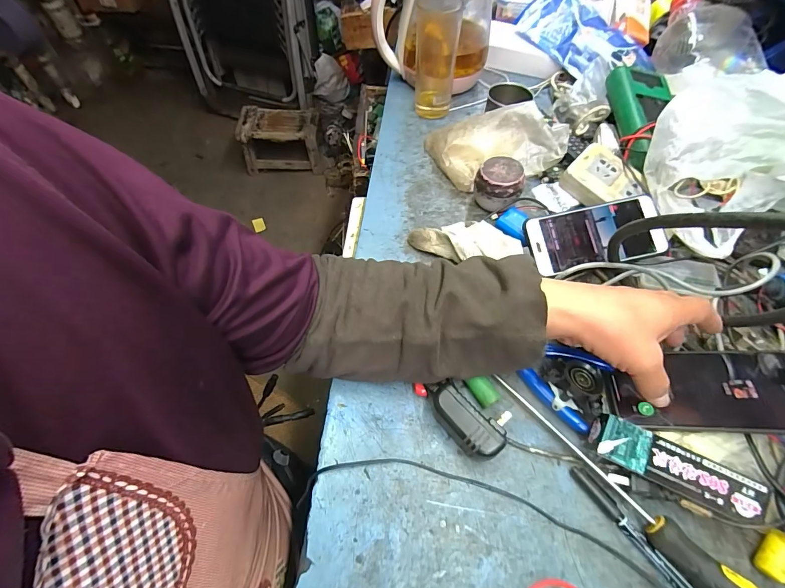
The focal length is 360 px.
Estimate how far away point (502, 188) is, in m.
0.451
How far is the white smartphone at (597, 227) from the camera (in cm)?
42.9
